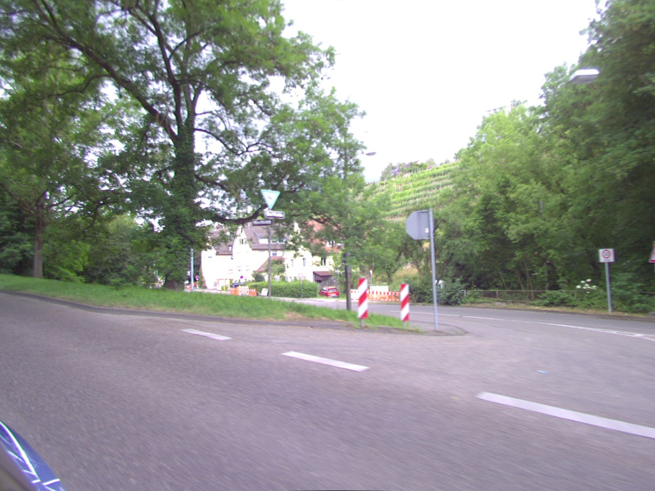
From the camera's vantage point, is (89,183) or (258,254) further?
(258,254)

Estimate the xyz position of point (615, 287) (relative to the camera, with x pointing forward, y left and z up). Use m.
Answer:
(21.28, -15.34, -2.17)

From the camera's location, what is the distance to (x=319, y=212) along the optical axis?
50.9 ft

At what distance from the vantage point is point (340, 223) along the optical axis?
13.9 meters

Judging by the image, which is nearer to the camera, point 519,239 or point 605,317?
point 605,317

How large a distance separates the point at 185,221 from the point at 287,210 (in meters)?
3.76

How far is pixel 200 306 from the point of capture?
10741 mm

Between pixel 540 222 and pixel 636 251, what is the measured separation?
184 inches

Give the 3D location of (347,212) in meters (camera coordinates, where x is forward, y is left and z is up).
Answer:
(15.31, -0.75, 1.21)

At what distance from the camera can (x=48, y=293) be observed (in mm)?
13735

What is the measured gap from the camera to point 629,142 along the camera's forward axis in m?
14.3

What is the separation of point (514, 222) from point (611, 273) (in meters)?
5.71

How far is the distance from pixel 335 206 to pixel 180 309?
6.25 m

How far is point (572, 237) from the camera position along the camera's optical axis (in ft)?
71.4

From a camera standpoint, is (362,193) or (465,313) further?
(465,313)

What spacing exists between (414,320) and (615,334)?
31.9 feet

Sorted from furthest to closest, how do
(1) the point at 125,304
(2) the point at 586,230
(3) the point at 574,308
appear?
1. (2) the point at 586,230
2. (3) the point at 574,308
3. (1) the point at 125,304

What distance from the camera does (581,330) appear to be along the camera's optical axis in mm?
12945

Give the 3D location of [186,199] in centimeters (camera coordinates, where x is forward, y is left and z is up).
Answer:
(1520, 519, 167)

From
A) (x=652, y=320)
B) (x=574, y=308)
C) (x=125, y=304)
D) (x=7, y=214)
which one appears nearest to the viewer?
(x=125, y=304)

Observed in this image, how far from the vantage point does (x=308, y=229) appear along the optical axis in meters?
14.5

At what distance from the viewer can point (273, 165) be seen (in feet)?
52.9

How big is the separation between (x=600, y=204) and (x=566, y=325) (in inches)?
341
